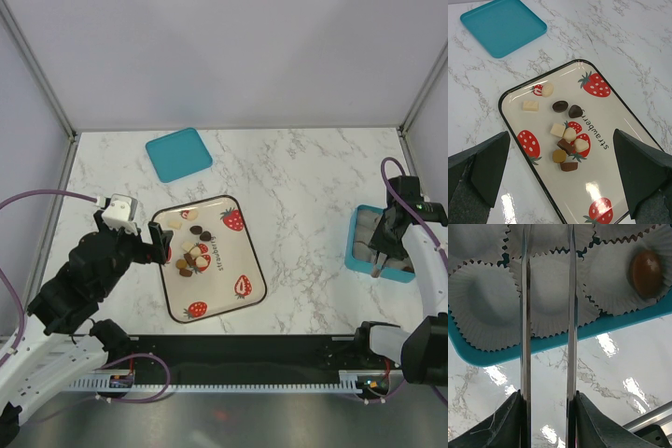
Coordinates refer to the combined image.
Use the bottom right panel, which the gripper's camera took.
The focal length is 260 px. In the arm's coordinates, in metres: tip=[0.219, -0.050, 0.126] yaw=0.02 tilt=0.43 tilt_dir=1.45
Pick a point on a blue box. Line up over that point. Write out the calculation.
Blue box: pixel (499, 354)
Going straight down, the gripper lands at: (543, 352)
Gap right in the picture ≈ -0.036 m
Gap up in the picture ≈ -0.006 m
Picture right, in the arm's axes = (cos(yaw), sin(yaw)) = (cos(0.02), sin(0.02)) = (1.000, 0.020)
Picture up, in the arm's axes = (-sin(yaw), cos(yaw)) = (-0.020, 1.000)
Move = gap right × picture right + gap up × picture up = -0.036 × (1.000, 0.020) + (-0.006) × (-0.020, 1.000) = (-0.036, -0.007) m
Target = tip + move = (0.219, -0.050) + (-0.036, -0.007) = (0.183, -0.057) m
Length of the move = √((-0.036)² + (-0.007)²) = 0.037 m
Already lined up (within 0.02 m)? 0.037 ≥ 0.02, so no
